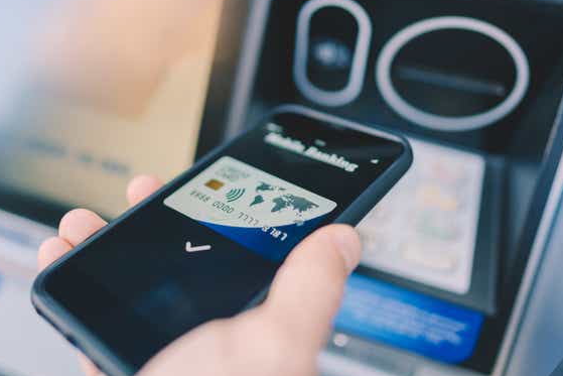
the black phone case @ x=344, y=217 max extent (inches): 5.3
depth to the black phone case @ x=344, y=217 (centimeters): 27.5
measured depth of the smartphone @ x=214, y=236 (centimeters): 28.5
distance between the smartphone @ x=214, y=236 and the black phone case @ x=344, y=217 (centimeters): 4.9
